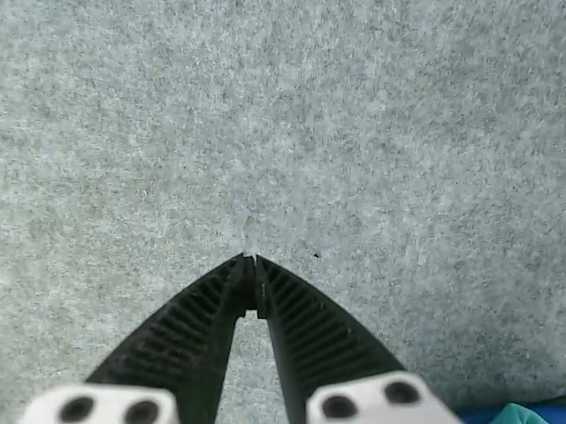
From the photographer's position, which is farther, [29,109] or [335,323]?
[29,109]

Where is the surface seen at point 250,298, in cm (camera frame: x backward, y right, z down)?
(-12.9, -0.9, 3.0)

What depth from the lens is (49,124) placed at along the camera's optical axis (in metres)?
0.217

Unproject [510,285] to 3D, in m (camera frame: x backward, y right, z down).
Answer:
(-0.228, 0.131, 0.045)

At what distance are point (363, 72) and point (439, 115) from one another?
0.142 ft

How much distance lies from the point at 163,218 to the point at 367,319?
0.440ft

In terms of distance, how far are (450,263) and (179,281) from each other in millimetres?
157

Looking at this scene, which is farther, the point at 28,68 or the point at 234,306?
the point at 28,68

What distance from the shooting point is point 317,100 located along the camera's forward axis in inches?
7.93

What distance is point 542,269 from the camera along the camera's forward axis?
223 mm

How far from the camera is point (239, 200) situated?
22.2cm

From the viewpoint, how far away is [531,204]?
0.694 ft

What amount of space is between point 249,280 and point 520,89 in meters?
0.163

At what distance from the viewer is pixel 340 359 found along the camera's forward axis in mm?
88

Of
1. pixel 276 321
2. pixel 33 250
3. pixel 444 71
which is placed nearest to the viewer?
pixel 276 321

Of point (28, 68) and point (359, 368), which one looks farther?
point (28, 68)

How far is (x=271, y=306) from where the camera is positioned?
11.2 centimetres

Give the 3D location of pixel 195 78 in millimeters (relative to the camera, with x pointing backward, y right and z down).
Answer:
(-203, -41, -65)

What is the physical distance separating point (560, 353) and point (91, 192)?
0.291 m

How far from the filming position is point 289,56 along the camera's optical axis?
0.196m

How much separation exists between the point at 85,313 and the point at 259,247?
0.121 m

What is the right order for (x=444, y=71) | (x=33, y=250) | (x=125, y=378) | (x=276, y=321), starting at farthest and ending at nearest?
(x=33, y=250)
(x=444, y=71)
(x=276, y=321)
(x=125, y=378)

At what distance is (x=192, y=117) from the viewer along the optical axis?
8.23 inches
